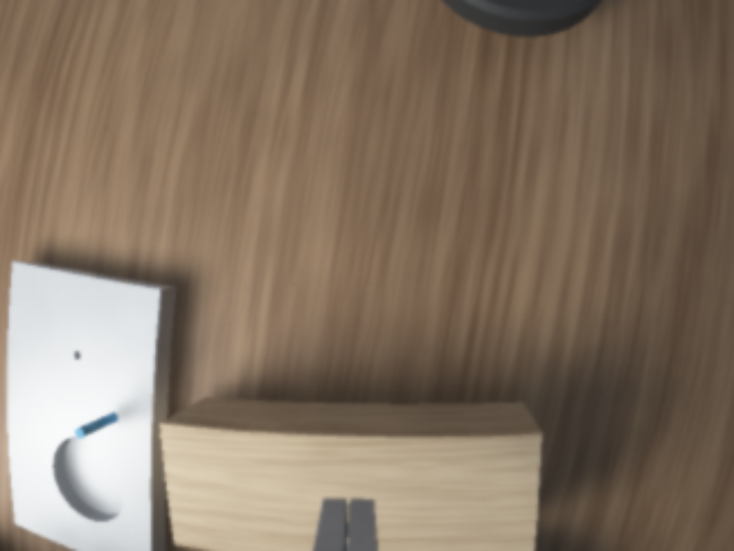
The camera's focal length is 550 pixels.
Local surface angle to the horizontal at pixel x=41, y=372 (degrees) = 0
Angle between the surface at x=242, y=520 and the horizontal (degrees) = 0
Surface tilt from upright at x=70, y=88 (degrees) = 90
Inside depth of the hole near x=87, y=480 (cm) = 1.0
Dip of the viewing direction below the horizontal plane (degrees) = 83
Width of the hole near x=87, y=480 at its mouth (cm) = 4.4
